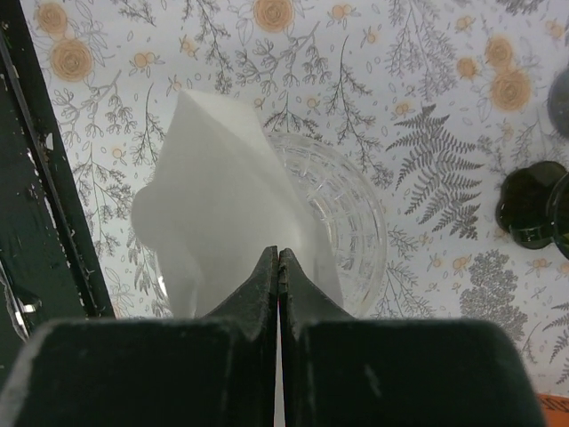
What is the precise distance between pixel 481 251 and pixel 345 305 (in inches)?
6.50

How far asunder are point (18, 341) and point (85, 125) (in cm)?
23.0

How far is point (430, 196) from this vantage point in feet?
1.235

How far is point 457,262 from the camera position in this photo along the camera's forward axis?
388 mm

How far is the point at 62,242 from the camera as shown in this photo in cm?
35.2

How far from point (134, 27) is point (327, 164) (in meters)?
0.232

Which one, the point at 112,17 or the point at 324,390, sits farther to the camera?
the point at 112,17

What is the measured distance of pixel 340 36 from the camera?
35.1cm

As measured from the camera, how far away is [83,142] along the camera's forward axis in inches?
13.47

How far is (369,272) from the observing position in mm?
381

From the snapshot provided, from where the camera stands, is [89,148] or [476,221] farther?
[476,221]

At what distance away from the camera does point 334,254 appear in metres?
0.376

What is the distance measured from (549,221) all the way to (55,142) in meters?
0.473

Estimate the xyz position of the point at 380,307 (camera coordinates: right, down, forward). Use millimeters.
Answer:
(108, 103, 386)

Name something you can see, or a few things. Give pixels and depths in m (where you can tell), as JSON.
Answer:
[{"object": "coffee filter", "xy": [222, 200]}, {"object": "dripper", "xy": [532, 205], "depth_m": 0.338}, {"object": "clear glass carafe", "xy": [342, 222]}]

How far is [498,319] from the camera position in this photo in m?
0.400

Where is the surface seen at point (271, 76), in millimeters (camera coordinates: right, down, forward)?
(-11, -139, 350)

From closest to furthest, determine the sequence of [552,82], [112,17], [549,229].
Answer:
[549,229]
[112,17]
[552,82]
